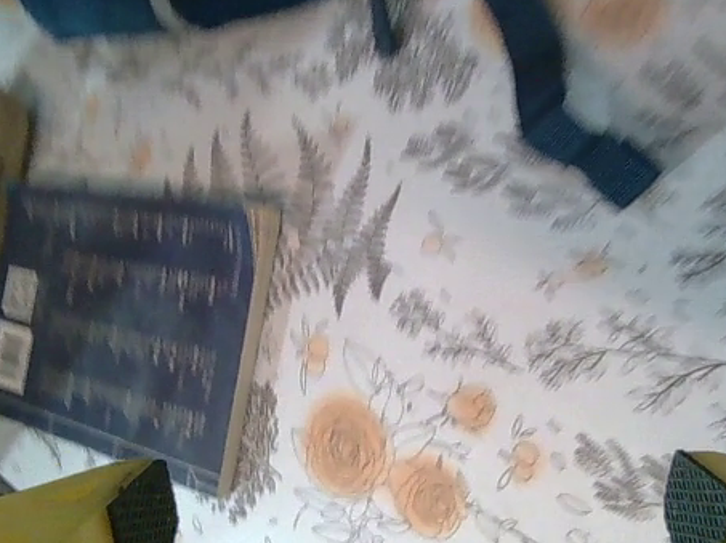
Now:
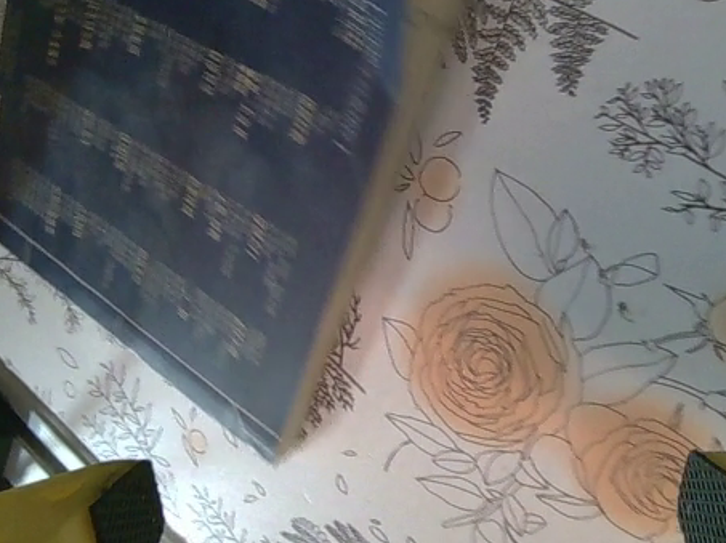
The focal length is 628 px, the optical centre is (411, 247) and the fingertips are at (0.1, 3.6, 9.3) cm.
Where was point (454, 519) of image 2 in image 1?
out of view
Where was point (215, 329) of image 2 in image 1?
[176, 423]
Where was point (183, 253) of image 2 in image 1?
[153, 385]
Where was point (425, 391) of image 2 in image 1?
[315, 470]
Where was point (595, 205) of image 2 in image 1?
[392, 353]
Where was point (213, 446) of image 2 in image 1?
[185, 534]
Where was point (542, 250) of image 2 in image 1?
[370, 379]
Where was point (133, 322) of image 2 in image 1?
[126, 441]
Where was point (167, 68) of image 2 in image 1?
[138, 285]
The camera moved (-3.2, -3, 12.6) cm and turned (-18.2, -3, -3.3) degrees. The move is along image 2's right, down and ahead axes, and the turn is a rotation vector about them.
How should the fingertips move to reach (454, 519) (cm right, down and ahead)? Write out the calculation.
In image 1: out of view, so can't triangulate
Depth by eye ≈ 15.2 cm
Right of the camera = (x - centre x) * depth / focal length = (454 - 411) * 15.2 / 628 = 1.0 cm
Down from the camera = (y - centre y) * depth / focal length = (519 - 247) * 15.2 / 628 = 6.6 cm
Offset = (right, down, depth) - fingertips = (1.0, 6.6, 15.2) - (0.1, 3.6, 9.3) = (0.9, 3.0, 5.9) cm
Is that point where the fingertips would close? no
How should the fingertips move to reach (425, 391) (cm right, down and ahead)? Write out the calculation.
In image 1: (315, 470)
Lens distortion: small
Corrected for the turn = (315, 470) rotated by (18.2, 3, 3.3) degrees = (347, 257)
Disparity in y = 257 - 391 = -134 px
Pixels from centre = 257 - 247 = 10 px
Depth = (focal length * move down - pixels from centre * move ahead) / disparity = (628 * (-3) - 10 * 12.6) / (-134) = (-1884 - 126) / (-134) = -2010 / (-134) = 15.0 cm
Right of the camera = (x - centre x) * depth / focal length = (425 - 411) * 15.0 / 628 = 0.3 cm
Down from the camera = (y - centre y) * depth / focal length = (391 - 247) * 15.0 / 628 = 3.4 cm
Offset = (right, down, depth) - fingertips = (0.3, 3.4, 15.0) - (0.1, 3.6, 9.3) = (0.2, -0.2, 5.7) cm
Is that point where the fingertips would close? no
